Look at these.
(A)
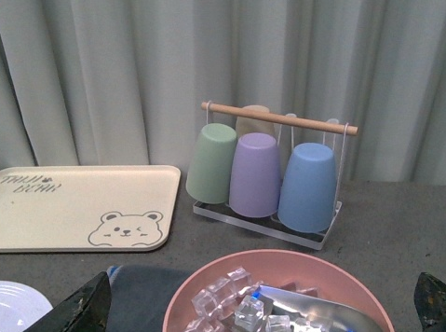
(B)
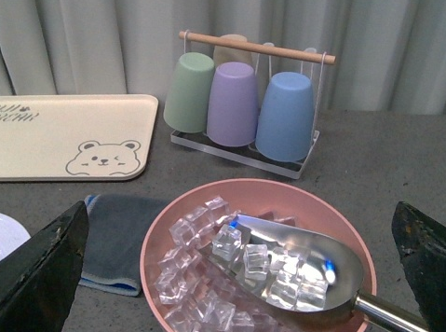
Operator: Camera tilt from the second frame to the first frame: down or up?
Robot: up
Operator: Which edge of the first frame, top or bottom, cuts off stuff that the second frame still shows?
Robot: bottom
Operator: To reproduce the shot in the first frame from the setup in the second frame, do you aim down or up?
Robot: up
